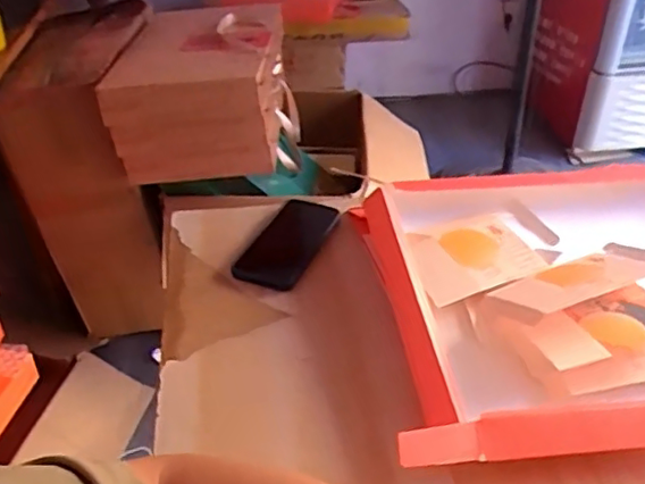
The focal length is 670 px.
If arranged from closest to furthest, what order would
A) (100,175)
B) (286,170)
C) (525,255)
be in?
1. (525,255)
2. (100,175)
3. (286,170)

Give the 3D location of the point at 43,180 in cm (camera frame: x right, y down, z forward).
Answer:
(-59.7, -13.3, 140.7)

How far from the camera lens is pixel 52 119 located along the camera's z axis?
4.218 feet

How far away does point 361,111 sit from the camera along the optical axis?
185.4 cm

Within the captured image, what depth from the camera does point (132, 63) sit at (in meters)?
1.290

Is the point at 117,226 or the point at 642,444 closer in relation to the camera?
the point at 642,444

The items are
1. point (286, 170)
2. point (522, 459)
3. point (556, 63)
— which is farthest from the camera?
point (556, 63)

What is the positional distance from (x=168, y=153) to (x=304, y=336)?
0.751 metres

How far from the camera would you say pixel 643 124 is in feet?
8.168

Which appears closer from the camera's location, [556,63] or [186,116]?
[186,116]

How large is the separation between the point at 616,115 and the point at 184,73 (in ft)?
5.723

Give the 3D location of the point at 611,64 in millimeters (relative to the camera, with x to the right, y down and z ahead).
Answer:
(974, -601, 2330)

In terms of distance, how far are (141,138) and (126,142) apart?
0.122ft

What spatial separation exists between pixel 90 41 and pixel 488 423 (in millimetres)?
1147

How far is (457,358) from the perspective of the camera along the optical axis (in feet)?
2.124

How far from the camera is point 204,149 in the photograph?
1328 millimetres

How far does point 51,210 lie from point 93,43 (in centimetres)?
37.8

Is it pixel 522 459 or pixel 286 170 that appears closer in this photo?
pixel 522 459

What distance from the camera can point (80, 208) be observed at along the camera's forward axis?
1.453 metres

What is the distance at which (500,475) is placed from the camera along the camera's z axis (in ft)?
1.773

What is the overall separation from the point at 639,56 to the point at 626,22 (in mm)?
158

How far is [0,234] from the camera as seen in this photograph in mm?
1490

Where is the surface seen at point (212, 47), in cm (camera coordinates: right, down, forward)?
(-22.8, -40.5, 138.6)
